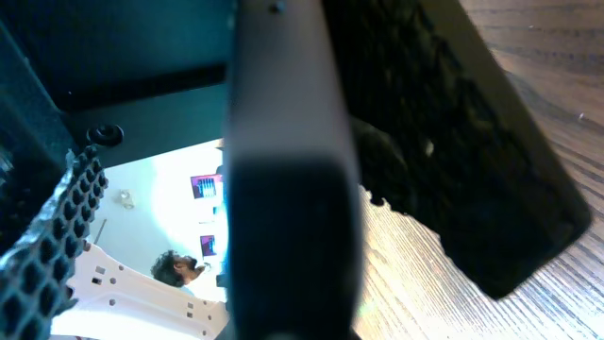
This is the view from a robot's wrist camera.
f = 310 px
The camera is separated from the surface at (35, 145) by 5.9 cm.
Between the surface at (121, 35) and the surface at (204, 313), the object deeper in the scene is the surface at (204, 313).
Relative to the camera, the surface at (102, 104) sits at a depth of 7.6 cm.
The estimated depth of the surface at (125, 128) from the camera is 8.1 cm.
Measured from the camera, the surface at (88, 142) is 8.0 cm away.
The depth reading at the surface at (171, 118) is 8.5 cm.
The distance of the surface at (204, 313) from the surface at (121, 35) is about 34.7 cm.
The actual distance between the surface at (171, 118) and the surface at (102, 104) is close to 1.6 cm.
